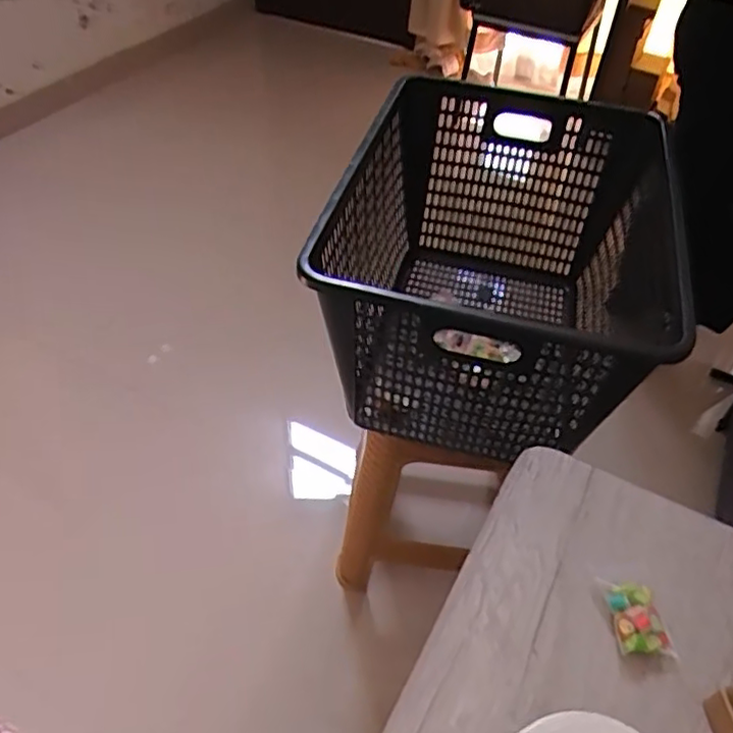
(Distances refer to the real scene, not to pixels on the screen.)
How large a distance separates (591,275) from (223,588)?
1646mm

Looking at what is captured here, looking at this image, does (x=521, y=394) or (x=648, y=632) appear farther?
(x=521, y=394)

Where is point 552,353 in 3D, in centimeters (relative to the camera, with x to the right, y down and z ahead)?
(20.5, -1.5, 72.8)

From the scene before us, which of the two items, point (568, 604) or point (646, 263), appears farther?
point (646, 263)

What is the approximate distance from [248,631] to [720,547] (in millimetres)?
1934

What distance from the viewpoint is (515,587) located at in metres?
0.513

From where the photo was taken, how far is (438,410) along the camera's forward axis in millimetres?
863

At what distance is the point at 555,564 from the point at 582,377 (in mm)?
267

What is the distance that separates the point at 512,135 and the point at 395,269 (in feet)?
1.019

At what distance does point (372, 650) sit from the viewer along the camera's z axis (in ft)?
4.495

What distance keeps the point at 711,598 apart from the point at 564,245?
32.47 inches

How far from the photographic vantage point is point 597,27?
2543 mm

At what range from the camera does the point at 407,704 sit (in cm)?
45.1

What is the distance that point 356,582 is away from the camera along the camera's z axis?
52.22 inches

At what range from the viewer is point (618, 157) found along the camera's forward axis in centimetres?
109.0

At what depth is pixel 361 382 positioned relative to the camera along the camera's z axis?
35.08 inches

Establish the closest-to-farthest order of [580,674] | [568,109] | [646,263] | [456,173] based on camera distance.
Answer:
[580,674] → [568,109] → [456,173] → [646,263]

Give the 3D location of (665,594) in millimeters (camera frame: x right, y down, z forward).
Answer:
(231, 176, 509)

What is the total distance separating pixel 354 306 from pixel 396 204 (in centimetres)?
48.4

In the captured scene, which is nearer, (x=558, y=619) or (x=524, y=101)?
(x=558, y=619)

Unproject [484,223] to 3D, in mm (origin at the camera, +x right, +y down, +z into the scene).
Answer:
(225, -271, 1249)

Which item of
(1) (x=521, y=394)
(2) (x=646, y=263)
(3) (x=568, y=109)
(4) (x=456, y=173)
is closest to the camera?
(1) (x=521, y=394)

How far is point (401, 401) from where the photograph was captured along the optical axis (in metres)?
0.885
